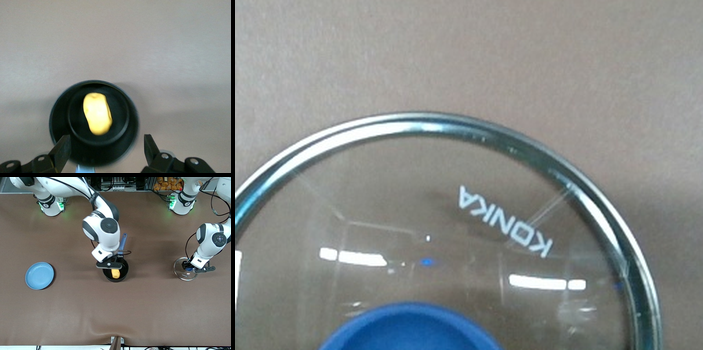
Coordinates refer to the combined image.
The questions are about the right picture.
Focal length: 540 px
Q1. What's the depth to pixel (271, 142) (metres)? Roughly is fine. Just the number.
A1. 0.19

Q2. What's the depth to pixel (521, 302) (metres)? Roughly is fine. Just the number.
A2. 0.19

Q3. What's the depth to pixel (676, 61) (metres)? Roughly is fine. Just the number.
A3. 0.19

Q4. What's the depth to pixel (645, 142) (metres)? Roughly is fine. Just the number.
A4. 0.19

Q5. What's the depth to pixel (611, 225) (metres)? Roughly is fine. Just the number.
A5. 0.19

